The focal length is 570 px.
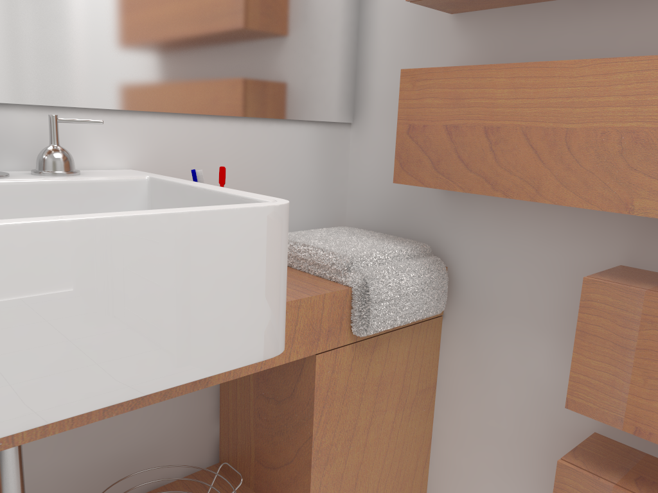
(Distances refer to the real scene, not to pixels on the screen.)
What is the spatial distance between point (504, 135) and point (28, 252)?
0.83 m

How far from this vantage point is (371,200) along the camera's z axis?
5.08 ft

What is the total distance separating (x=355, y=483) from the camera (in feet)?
4.24

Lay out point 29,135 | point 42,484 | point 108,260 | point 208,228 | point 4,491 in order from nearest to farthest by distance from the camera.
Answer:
point 108,260 → point 208,228 → point 4,491 → point 29,135 → point 42,484

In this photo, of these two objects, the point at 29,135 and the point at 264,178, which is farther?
the point at 264,178

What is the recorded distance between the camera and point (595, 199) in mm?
949

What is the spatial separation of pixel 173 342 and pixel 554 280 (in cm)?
83

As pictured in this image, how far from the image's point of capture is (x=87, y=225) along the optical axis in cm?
59

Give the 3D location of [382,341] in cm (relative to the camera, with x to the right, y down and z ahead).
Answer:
(12, 21, 127)

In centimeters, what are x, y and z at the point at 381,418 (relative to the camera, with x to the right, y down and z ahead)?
(12, 40, 132)

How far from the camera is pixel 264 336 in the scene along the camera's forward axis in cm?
78

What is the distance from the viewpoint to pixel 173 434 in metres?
1.36

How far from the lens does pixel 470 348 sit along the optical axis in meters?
1.36

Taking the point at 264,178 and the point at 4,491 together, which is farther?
the point at 264,178

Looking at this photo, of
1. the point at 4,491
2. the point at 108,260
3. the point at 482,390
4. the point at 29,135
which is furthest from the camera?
the point at 482,390

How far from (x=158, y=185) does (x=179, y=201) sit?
0.08 m

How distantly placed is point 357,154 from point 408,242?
0.34 m

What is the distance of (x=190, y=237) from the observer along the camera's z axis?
677 mm

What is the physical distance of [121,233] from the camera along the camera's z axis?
62cm

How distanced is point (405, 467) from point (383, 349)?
1.17 ft

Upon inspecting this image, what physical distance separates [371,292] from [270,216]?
454mm

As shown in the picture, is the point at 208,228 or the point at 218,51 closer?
the point at 208,228

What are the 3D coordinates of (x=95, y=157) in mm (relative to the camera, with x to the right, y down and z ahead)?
(-460, -175, 1123)
